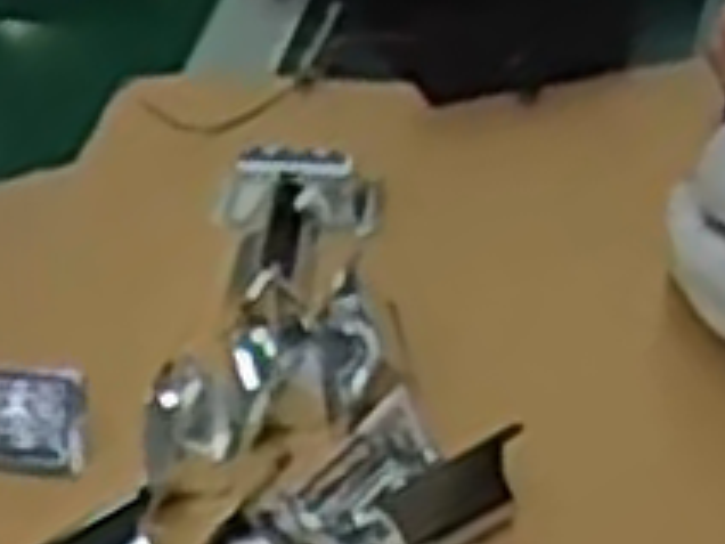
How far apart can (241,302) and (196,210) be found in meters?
0.066

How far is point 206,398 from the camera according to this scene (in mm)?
754

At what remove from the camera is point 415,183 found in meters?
0.900

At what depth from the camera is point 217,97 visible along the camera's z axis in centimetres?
92.5

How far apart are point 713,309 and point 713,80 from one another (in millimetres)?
178

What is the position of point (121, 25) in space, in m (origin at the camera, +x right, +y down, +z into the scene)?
(-0.135, -0.137, 1.191)

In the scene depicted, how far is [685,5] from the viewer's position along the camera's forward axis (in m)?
1.008

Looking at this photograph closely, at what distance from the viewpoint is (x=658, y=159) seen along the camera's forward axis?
0.895m

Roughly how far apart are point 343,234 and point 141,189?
0.089 m

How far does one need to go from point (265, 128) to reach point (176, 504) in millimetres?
255

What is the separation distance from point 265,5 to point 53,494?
37.9 cm

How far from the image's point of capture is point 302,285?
2.701 feet

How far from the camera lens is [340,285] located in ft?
2.640

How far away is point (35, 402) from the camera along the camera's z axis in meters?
0.759

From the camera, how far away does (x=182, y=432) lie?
0.746 meters

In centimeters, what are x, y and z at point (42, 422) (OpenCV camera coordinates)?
(-11.5, 5.4, 75.7)

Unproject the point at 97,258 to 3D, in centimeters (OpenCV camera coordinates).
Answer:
(-10.5, -0.6, 83.9)

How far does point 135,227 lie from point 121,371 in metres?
0.090
